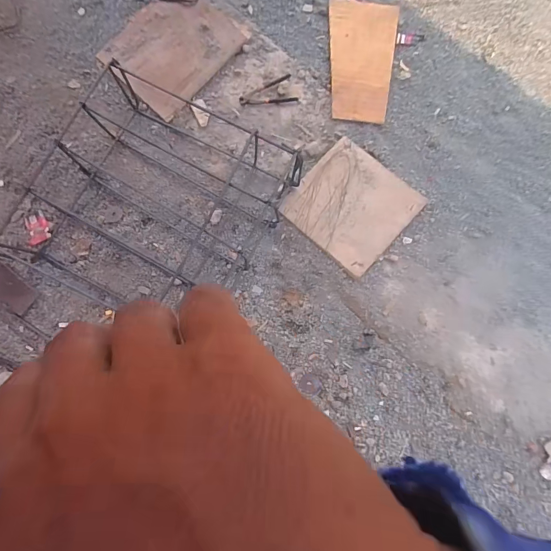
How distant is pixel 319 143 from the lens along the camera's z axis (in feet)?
4.63

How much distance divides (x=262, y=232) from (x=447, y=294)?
71.9 centimetres

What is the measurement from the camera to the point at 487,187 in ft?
4.61

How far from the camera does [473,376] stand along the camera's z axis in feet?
4.43

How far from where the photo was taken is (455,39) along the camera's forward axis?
1465mm

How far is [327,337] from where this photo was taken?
132.2 cm

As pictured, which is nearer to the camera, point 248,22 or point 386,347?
point 386,347

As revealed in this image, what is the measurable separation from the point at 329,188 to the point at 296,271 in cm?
33.5

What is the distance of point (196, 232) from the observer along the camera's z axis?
1.35 metres

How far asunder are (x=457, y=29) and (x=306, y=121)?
691 millimetres

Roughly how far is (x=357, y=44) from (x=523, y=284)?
43.62 inches

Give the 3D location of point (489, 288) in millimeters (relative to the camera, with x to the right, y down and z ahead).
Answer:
(781, 46, 1387)

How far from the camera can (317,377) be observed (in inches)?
51.05

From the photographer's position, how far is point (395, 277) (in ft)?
4.50

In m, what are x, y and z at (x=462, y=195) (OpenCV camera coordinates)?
(0.688, -0.295, 1.398)

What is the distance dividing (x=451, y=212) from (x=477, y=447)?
84.2 cm

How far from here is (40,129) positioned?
4.597 ft

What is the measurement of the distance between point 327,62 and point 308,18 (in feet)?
0.68

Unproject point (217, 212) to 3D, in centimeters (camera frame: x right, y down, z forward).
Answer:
(-21.7, -23.5, 136.0)
